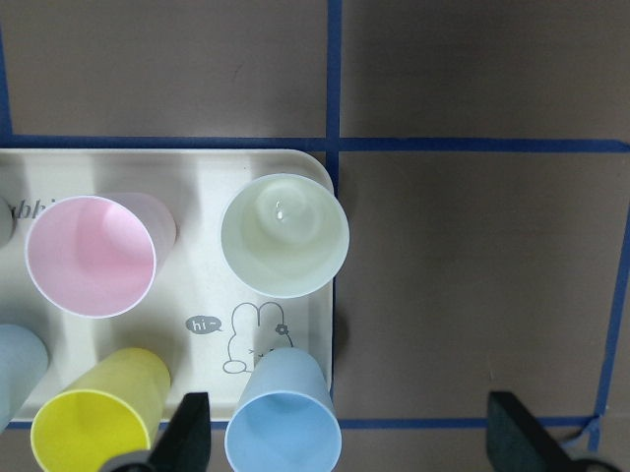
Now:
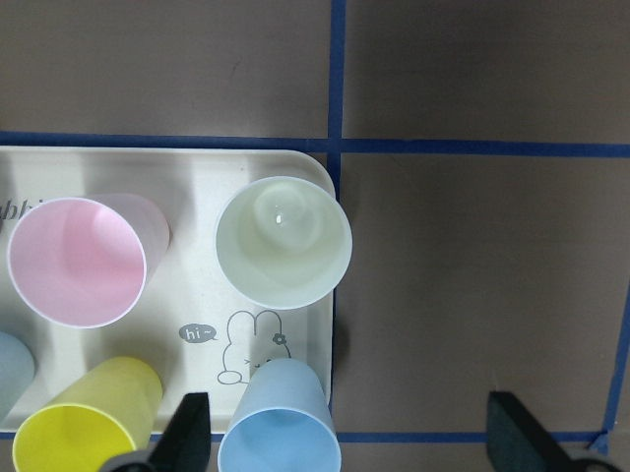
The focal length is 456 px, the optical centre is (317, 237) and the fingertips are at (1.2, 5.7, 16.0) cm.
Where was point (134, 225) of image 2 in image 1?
[143, 221]
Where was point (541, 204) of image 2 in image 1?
[533, 198]
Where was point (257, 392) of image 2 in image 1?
[261, 379]
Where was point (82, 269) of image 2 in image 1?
[94, 264]
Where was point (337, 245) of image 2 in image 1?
[335, 239]
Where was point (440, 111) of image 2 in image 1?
[434, 110]
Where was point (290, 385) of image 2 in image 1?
[293, 372]
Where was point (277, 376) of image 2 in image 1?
[280, 363]
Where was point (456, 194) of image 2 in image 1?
[450, 189]
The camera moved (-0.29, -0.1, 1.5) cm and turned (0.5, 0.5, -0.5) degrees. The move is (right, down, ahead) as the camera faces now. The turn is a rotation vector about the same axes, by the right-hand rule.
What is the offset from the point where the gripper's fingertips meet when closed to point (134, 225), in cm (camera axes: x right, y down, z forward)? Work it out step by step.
Same point in image 1: (143, 221)
Lens distortion: small
Without the rotation = (143, 221) rotated by (-0.5, -0.5, 0.5) degrees = (139, 223)
Parallax in x = 139 - 134 = 5 px, too small to triangulate
Estimated depth ≈ 25.4 cm
Right of the camera = (x - centre x) · depth / focal length = (134 - 317) · 25.4 / 456 = -10.2 cm
Down from the camera = (y - centre y) · depth / focal length = (225 - 237) · 25.4 / 456 = -0.7 cm
From the fingertips = (right, down, depth) - fingertips = (-10.2, -0.7, 25.4) - (1.2, 5.7, 16.0) = (-11.4, -6.4, 9.4) cm
If I closed now, would that point be between the fingertips? no
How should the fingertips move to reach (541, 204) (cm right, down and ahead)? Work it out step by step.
Same point in image 1: (533, 198)
Lens distortion: small
Without the rotation = (533, 198) rotated by (-0.5, -0.5, 0.5) degrees = (528, 204)
Parallax in x = 528 - 541 = -13 px
Pixels from centre = 528 - 317 = 211 px
Depth = (focal length · move right - pixels from centre · move ahead) / parallax = (456 · (-0.29) - 211 · 1.5) / (-13) = (-132.24 - 316.5) / (-13) = -448.74 / (-13) = 34.5 cm
Right of the camera = (x - centre x) · depth / focal length = (541 - 317) · 34.5 / 456 = 16.9 cm
Down from the camera = (y - centre y) · depth / focal length = (204 - 237) · 34.5 / 456 = -2.5 cm
From the fingertips = (right, down, depth) - fingertips = (16.9, -2.5, 34.5) - (1.2, 5.7, 16.0) = (15.7, -8.2, 18.5) cm
If I closed now, would that point be between the fingertips? no
